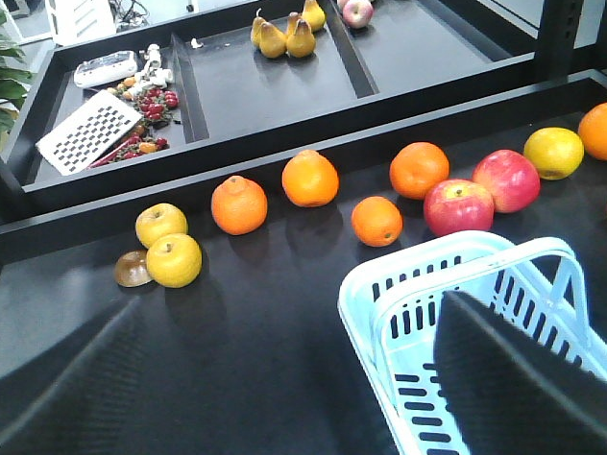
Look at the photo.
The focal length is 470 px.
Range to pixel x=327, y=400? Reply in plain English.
Roughly 56.8 cm.
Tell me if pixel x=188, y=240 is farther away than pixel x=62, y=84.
nope
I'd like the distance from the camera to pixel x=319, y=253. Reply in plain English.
It's 72.8 cm away.
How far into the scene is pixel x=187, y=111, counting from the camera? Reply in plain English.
Estimated at 103.3 cm.
